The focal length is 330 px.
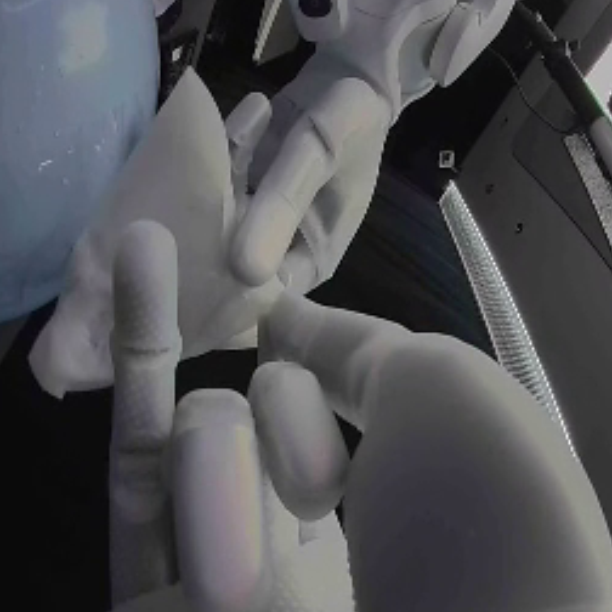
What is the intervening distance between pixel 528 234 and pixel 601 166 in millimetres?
1506

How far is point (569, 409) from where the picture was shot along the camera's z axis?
1.058 m

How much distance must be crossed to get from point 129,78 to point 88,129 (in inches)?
1.02

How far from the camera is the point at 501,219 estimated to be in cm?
190.4

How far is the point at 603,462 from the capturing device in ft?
2.736

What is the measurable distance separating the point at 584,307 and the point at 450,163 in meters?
1.801

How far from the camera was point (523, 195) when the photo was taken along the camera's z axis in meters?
1.781

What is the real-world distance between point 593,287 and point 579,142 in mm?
1112

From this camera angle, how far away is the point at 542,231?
60.57 inches

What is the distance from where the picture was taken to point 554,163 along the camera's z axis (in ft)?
5.211

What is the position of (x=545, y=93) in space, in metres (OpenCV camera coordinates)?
(1.632, -1.331, 1.824)

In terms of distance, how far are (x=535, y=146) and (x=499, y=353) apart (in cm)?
124.8

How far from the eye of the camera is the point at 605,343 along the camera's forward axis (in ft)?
3.266

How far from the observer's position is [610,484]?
77.4cm

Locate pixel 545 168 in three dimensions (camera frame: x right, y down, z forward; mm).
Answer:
(1440, -763, 1658)

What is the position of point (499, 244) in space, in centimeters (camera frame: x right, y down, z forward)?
(120.7, -36.1, 185.3)

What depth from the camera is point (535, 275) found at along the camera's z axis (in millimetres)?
1494

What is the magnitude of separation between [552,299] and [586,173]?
3.972 ft
